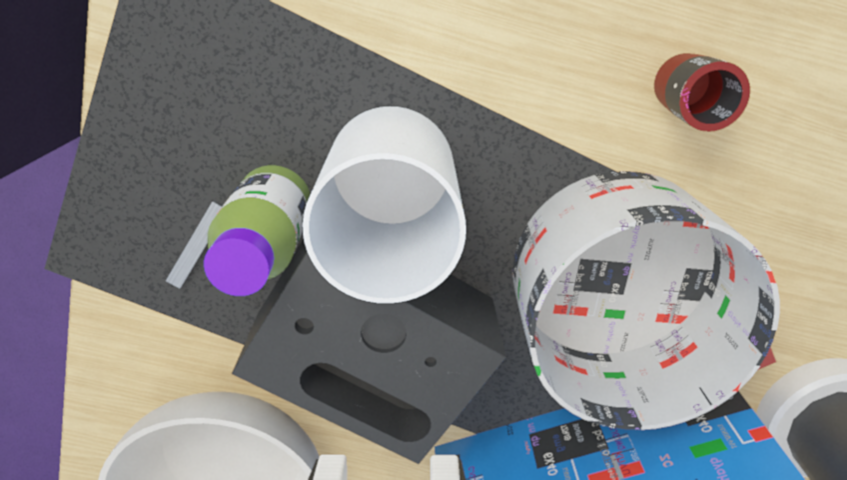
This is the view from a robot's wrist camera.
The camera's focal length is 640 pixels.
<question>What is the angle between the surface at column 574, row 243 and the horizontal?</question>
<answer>90 deg.</answer>
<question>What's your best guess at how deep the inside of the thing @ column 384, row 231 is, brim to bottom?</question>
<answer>9.2 cm.</answer>
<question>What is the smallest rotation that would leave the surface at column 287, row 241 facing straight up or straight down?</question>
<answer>65 deg.</answer>
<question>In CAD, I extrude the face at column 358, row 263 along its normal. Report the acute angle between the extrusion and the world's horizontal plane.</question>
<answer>0 deg.</answer>
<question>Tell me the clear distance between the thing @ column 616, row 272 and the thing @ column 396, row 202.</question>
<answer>5.2 cm.</answer>
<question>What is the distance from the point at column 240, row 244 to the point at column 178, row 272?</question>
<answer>12.4 cm.</answer>
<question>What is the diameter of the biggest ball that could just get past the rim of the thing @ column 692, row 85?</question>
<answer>2.7 cm.</answer>
